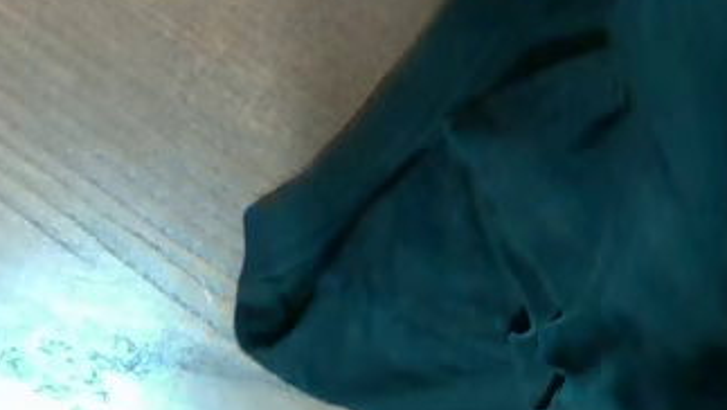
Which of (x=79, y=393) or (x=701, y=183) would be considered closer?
(x=79, y=393)

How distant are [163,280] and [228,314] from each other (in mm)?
24

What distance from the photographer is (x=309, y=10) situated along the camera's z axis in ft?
0.80

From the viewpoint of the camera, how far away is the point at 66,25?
0.23 m

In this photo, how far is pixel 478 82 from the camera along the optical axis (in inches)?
9.83

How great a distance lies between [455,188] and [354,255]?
41 mm

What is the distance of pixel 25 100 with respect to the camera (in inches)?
9.00

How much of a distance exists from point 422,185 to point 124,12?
0.364ft

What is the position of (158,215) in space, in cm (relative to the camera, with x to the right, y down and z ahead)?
(-6.7, 0.3, 23.7)

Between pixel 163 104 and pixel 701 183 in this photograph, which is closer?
pixel 163 104

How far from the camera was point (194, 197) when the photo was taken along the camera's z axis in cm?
23.8

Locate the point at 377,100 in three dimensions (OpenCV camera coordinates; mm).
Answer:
(4, -34, 246)

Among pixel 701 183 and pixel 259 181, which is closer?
pixel 259 181

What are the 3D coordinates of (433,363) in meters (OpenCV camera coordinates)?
(0.024, 0.055, 0.251)

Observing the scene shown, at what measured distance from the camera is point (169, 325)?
0.780 ft

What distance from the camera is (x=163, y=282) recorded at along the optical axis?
0.778 feet

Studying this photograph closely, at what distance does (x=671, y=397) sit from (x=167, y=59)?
0.687ft

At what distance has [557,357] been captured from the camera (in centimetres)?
25.5

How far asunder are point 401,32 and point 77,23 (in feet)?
0.34

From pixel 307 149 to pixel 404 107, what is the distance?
0.04 meters

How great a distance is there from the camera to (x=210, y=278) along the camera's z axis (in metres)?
0.24
